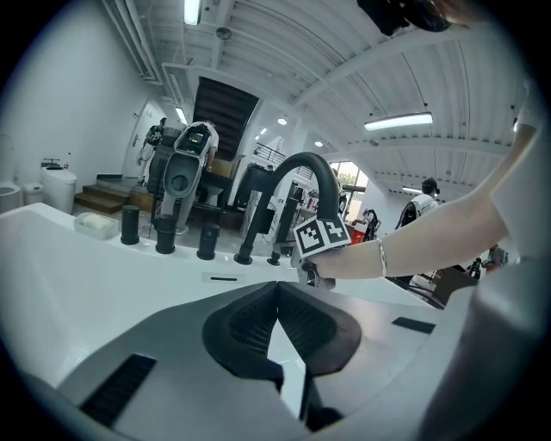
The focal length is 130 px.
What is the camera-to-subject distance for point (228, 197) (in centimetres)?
263.3

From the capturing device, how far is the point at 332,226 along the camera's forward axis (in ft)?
0.781

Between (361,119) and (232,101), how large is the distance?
3099mm

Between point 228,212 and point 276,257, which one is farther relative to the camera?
point 228,212

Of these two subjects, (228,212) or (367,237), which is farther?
(367,237)

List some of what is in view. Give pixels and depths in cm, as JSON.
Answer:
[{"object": "spout", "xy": [303, 160], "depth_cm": 22.9}]

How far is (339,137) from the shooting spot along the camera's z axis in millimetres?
3264

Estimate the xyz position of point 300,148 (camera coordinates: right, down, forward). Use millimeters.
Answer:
(544, -1619, 2790)

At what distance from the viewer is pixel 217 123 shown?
2915 millimetres

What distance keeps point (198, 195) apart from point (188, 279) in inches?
102.61

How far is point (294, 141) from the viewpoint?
2699mm

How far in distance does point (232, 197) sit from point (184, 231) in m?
1.240

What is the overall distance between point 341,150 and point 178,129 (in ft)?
13.543

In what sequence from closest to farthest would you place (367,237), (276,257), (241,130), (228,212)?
(276,257) < (228,212) < (241,130) < (367,237)

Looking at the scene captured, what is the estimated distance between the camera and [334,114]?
2.476 metres

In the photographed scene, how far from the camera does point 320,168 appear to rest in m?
0.193

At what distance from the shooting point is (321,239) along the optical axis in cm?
22.7

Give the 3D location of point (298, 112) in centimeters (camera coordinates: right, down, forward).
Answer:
(50.9, -248.5, 254.1)
